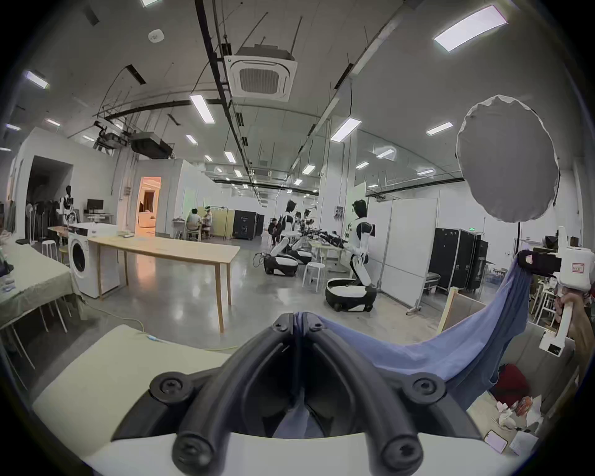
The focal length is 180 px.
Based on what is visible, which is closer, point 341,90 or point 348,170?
point 341,90

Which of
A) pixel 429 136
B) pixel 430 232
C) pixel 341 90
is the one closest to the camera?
pixel 430 232

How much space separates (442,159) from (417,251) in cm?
701.6

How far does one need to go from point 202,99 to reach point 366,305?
185.18 inches

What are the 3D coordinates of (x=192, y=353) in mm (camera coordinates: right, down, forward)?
(-490, 538, 612)

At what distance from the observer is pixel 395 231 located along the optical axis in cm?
288.0

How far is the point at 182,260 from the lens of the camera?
125.6 cm

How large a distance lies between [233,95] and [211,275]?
10.980 feet

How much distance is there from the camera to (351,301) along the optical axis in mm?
2163

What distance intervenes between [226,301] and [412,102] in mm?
6531

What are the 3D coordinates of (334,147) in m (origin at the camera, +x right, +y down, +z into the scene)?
(1.289, -3.162, 5.543)

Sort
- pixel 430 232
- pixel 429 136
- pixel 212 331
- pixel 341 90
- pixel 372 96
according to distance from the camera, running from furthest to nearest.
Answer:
1. pixel 429 136
2. pixel 372 96
3. pixel 341 90
4. pixel 430 232
5. pixel 212 331

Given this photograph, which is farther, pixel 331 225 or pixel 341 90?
pixel 331 225

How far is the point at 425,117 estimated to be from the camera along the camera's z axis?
147.42 inches

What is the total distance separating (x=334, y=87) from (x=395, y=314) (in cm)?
552.3

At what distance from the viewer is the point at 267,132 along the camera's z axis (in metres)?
6.701

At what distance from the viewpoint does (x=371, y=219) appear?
3.675 metres

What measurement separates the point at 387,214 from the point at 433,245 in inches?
68.67

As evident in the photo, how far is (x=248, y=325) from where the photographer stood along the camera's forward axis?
1.693 meters

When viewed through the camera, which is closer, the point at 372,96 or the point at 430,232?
the point at 430,232

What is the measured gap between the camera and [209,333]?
4.563ft

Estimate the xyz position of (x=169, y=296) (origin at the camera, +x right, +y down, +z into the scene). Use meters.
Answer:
(-1.721, 0.780, 1.883)

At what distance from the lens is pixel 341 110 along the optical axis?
15.645 ft
